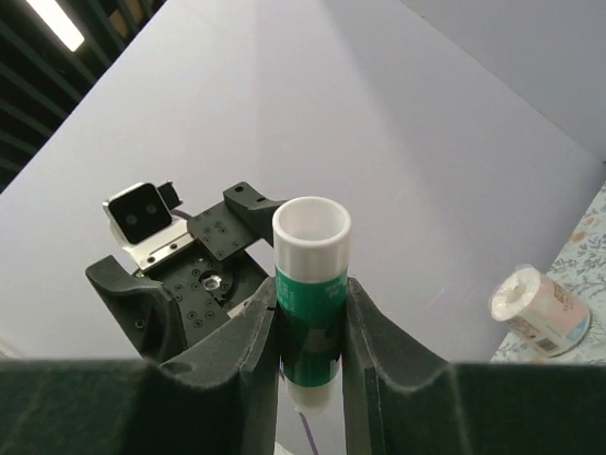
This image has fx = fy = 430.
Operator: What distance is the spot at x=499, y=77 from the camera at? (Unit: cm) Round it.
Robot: Its depth is about 92 cm.
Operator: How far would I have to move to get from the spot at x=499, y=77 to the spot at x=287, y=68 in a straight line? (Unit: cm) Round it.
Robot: The distance is about 46 cm.
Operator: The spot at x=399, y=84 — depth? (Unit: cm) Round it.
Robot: Roughly 90 cm.
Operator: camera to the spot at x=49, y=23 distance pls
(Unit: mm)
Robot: Somewhere near 2543 mm.
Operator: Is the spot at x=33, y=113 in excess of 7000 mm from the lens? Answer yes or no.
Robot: no
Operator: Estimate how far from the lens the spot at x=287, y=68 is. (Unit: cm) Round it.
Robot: About 87 cm from the camera.
